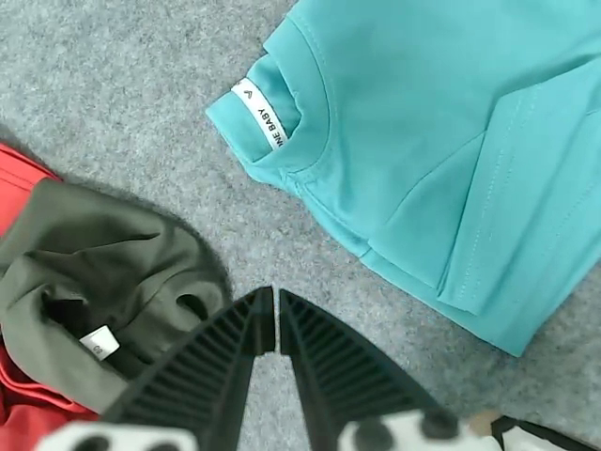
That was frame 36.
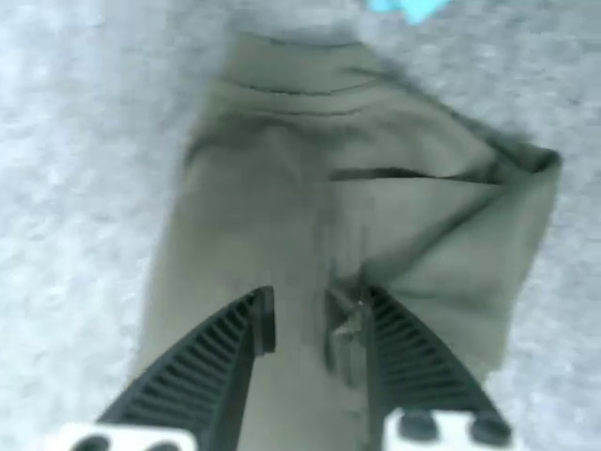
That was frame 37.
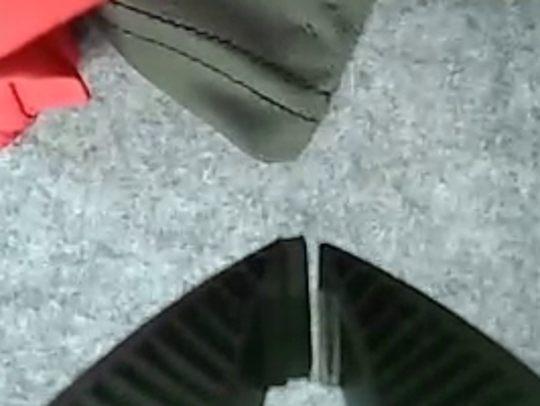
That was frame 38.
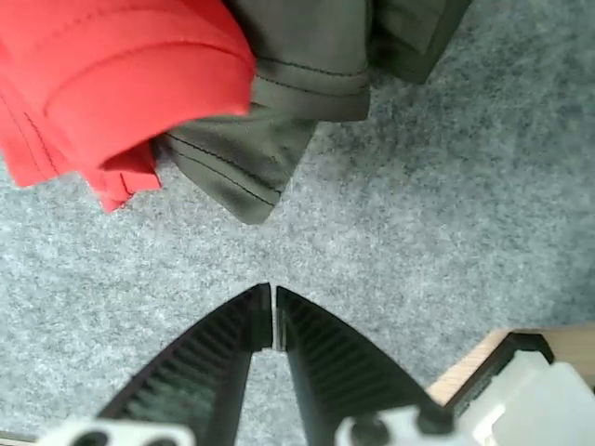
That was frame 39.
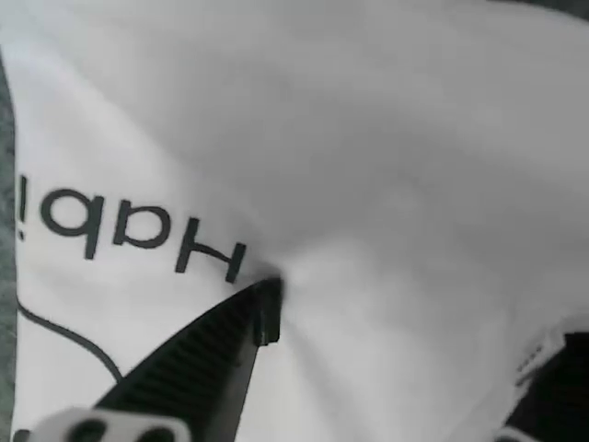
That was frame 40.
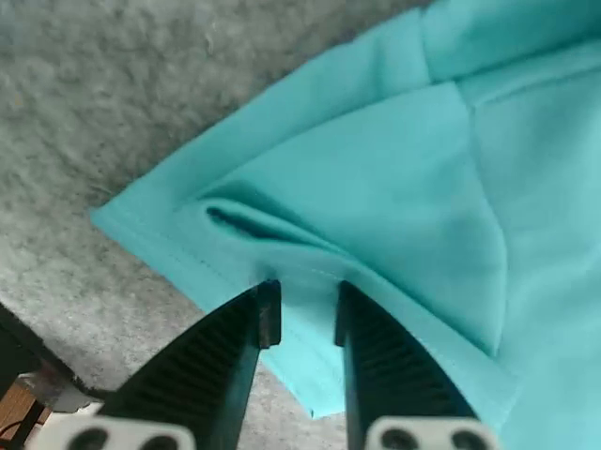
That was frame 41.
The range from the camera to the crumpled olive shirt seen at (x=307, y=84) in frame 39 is 13cm.
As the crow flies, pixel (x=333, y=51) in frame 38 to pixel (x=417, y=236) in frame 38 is 4cm.
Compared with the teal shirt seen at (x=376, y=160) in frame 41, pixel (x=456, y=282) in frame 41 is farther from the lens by 2cm.
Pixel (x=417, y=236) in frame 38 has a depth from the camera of 19cm.
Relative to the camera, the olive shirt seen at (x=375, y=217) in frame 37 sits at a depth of 15cm.
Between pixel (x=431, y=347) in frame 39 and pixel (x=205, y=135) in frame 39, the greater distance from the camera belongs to pixel (x=431, y=347) in frame 39.
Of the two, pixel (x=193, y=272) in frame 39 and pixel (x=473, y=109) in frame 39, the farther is pixel (x=193, y=272) in frame 39.
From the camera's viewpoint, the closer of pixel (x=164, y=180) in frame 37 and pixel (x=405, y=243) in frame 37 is pixel (x=405, y=243) in frame 37.
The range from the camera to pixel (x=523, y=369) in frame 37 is 18cm.
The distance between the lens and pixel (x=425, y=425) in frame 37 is 7cm.
